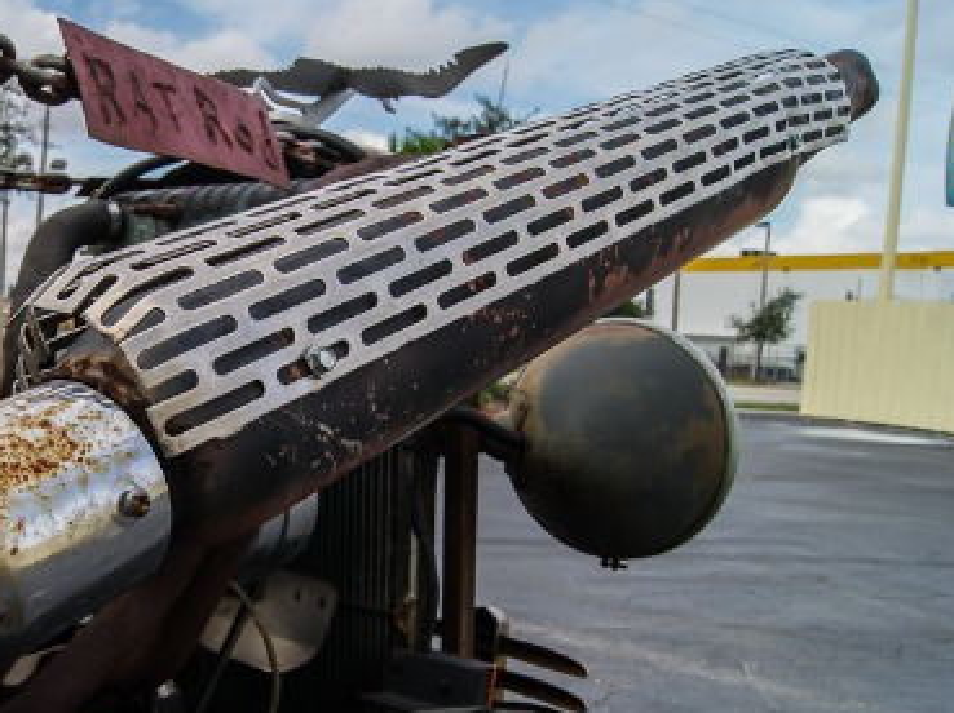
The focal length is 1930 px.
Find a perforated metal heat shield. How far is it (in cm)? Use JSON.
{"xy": [422, 277], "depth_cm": 97.8}
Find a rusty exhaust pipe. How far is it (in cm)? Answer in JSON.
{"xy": [89, 486], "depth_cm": 86.3}
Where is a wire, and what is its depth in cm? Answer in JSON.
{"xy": [270, 701], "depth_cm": 160.9}
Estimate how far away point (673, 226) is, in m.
1.101
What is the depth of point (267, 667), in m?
1.599
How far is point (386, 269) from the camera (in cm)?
96.9
